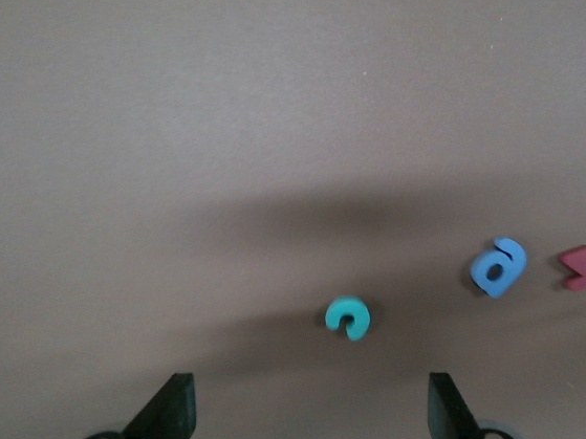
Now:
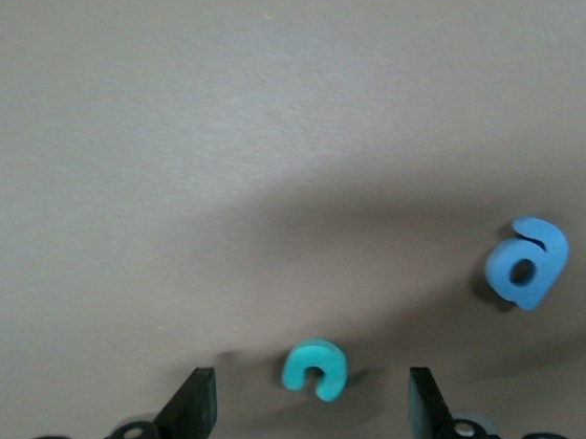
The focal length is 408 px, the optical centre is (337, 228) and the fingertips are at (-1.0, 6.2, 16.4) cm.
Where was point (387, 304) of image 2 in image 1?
[402, 279]
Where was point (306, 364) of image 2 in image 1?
[343, 311]
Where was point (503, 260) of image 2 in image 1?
[484, 262]
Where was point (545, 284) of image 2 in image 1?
[507, 282]
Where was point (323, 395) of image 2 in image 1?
[351, 336]
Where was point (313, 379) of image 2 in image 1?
[344, 324]
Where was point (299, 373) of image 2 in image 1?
[338, 317]
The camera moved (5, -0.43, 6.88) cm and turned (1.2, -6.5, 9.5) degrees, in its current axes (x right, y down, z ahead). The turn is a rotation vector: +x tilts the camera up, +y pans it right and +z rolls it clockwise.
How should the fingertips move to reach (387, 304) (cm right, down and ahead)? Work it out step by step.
Match in image 1: (402, 279)
Lens distortion: small
Corrected for the turn = (402, 279) rotated by (-1.2, 6.5, -9.5) degrees = (459, 273)
Parallax in x = 459 - 387 = 72 px
Pixels from centre = 459 - 337 = 122 px
Depth = (focal length * move right - pixels from centre * move ahead) / parallax = (408 * 5 - 122 * 6.88) / 72 = (2040 - 839.36) / 72 = 1200.64 / 72 = 16.7 cm
Right of the camera = (x - centre x) * depth / focal length = (387 - 337) * 16.7 / 408 = 2.0 cm
Down from the camera = (y - centre y) * depth / focal length = (304 - 228) * 16.7 / 408 = 3.1 cm
Offset = (right, down, depth) - fingertips = (2.0, 3.1, 16.7) - (-1.0, 6.2, 16.4) = (3.0, -3.1, 0.3) cm
Between the fingers? no
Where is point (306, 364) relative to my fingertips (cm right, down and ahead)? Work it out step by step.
Match in image 1: (343, 311)
Lens distortion: small
Corrected for the turn = (343, 311) rotated by (-1.2, 6.5, -9.5) degrees = (404, 315)
Parallax in x = 404 - 306 = 98 px
Pixels from centre = 404 - 337 = 67 px
Depth = (focal length * move right - pixels from centre * move ahead) / parallax = (408 * 5 - 67 * 6.88) / 98 = (2040 - 460.96) / 98 = 1579.04 / 98 = 16.1 cm
Right of the camera = (x - centre x) * depth / focal length = (306 - 337) * 16.1 / 408 = -1.2 cm
Down from the camera = (y - centre y) * depth / focal length = (364 - 228) * 16.1 / 408 = 5.4 cm
Offset = (right, down, depth) - fingertips = (-1.2, 5.4, 16.1) - (-1.0, 6.2, 16.4) = (-0.2, -0.8, -0.3) cm
Between the fingers? yes
